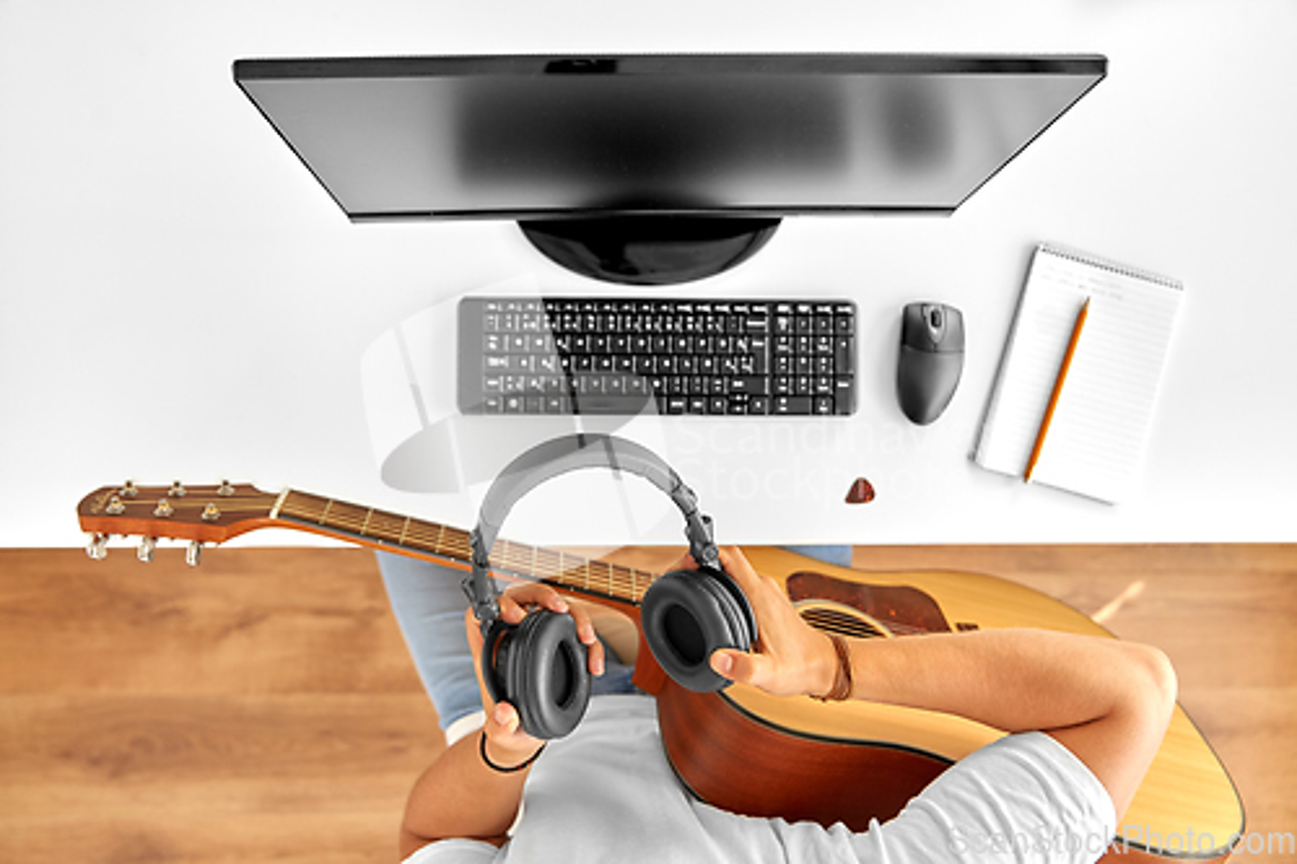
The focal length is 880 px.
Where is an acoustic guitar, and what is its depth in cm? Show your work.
Location: (740, 717)
Edge pixels: (86, 499), (1238, 810)
Size in the image = √((1238 - 86)² + (810 - 499)²) = 1193 px
True size ≈ 110.1 cm
Distance = focal length · true size / size in the image = 880 · 110.1 / 1193 = 81.2 cm
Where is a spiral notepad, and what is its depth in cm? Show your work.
Location: (1090, 377)
Edge pixels: (1051, 483), (1111, 263)
Size in the image = √((1111 - 1051)² + (483 - 263)²) = 228 px
True size ≈ 20.1 cm
Distance = focal length · true size / size in the image = 880 · 20.1 / 228 = 77.6 cm
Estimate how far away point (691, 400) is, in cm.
76.4
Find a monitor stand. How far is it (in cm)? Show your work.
Location: (649, 245)
Edge pixels: (533, 245), (763, 245)
Size in the image = 763 - 533 = 230 px
True size ≈ 19.5 cm
Distance = focal length · true size / size in the image = 880 · 19.5 / 230 = 74.6 cm
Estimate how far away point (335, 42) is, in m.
0.716
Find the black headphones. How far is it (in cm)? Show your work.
Location: (551, 636)
Edge pixels: (483, 639), (719, 553)
Size in the image = √((719 - 483)² + (639 - 553)²) = 251 px
True size ≈ 16.5 cm
Distance = focal length · true size / size in the image = 880 · 16.5 / 251 = 57.8 cm
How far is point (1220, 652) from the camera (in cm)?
113.2
